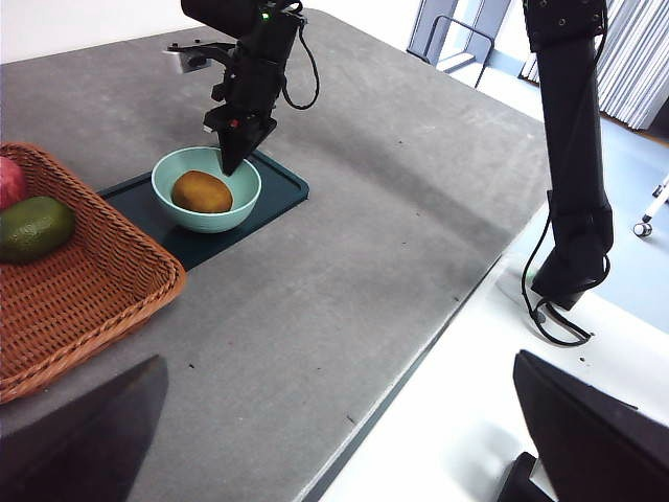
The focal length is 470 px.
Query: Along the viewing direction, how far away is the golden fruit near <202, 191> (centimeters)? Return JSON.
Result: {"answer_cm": 55.6}
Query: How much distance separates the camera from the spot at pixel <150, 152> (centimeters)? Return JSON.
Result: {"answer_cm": 67.2}
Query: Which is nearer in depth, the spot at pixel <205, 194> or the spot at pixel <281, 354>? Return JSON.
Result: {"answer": "spot at pixel <281, 354>"}
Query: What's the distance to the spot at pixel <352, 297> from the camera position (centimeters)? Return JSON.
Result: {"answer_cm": 55.5}
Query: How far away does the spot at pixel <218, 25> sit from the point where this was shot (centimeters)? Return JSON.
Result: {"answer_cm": 48.0}
